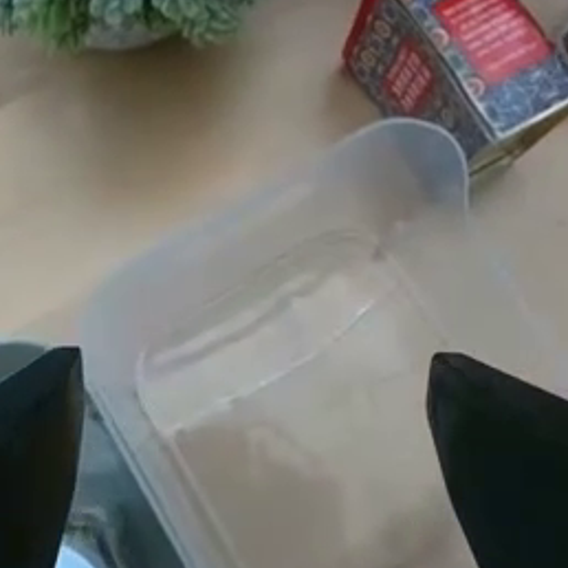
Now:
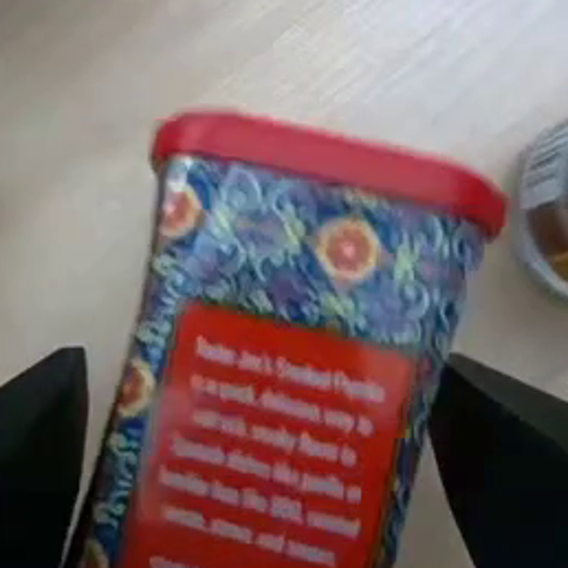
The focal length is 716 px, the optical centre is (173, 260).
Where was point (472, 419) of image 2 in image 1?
on the gripper
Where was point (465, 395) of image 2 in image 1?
on the gripper
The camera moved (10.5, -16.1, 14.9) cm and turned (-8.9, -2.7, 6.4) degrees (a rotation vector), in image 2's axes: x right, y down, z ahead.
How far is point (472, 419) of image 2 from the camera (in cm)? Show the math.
In image 1: it moves with the camera, so can't triangulate
Depth: about 8.9 cm
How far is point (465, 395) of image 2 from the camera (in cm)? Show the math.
In image 1: it moves with the camera, so can't triangulate
Depth: about 9.1 cm
